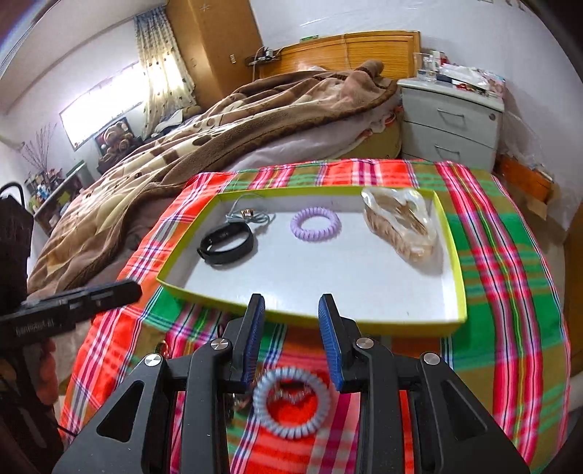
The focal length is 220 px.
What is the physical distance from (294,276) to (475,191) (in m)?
0.274

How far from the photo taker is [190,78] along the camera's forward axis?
1.758m

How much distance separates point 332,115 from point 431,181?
40.4cm

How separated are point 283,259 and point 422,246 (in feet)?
0.436

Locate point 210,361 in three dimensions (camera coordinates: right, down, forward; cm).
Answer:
(-2.7, 4.1, 6.7)

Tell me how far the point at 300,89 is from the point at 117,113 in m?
2.155

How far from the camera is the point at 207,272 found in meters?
0.239

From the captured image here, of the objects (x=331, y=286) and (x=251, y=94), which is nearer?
(x=331, y=286)

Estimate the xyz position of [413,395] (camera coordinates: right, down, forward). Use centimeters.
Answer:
(4.6, 5.6, 6.0)

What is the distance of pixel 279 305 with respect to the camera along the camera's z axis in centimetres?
19.1

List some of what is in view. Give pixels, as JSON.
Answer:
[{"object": "pale blue coil hair tie", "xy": [291, 401]}, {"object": "black wristband", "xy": [226, 244]}, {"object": "brown blanket", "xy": [218, 127]}, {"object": "purple coil hair tie", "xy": [315, 224]}, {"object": "thin chain", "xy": [249, 215]}, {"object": "plaid-covered table", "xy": [510, 273]}]

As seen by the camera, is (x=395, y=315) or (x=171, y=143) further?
(x=171, y=143)

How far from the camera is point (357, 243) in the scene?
0.219 metres

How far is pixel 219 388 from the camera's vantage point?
6.0 cm

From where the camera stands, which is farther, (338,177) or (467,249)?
(338,177)

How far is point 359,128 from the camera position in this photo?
62.1 cm

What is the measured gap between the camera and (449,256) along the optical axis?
0.513 feet

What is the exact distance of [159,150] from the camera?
2.928 feet
